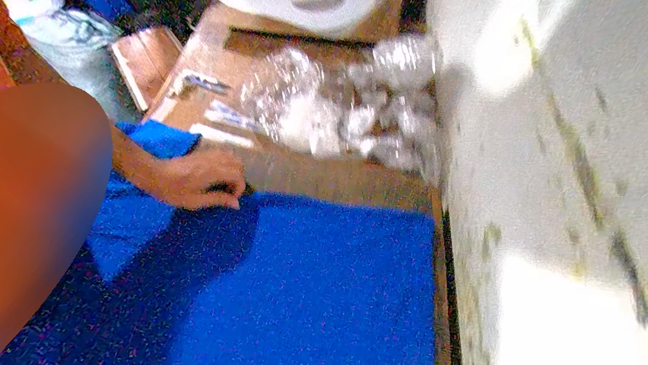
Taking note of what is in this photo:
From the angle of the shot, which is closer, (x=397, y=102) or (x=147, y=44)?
(x=397, y=102)

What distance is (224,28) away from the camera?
2.323ft

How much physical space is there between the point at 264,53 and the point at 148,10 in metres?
1.018

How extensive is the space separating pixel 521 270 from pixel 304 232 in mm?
282

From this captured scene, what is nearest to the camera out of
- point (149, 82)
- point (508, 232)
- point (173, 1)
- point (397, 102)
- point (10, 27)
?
point (508, 232)

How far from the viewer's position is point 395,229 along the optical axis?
0.439 metres

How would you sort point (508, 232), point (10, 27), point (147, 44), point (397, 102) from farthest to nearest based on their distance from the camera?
point (147, 44) > point (397, 102) > point (10, 27) > point (508, 232)

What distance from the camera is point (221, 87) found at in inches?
25.04

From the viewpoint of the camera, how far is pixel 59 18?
4.053 ft

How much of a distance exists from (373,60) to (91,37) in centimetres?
128.0

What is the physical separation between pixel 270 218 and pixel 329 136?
19.0cm

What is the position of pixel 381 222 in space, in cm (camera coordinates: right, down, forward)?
(8.8, 6.1, 44.0)

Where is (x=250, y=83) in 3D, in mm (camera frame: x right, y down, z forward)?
(-157, -213, 616)

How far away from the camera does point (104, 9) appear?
4.152ft

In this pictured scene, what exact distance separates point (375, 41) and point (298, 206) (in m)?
0.451

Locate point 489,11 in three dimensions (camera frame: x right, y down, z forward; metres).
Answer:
(0.267, -0.276, 0.461)

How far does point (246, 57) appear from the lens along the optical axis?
2.183 feet

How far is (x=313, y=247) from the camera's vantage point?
45.3 cm

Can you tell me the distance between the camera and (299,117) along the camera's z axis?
56.8 centimetres

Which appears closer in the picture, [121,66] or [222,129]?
[222,129]

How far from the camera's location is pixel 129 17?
126.2 cm

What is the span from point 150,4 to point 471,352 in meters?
1.658
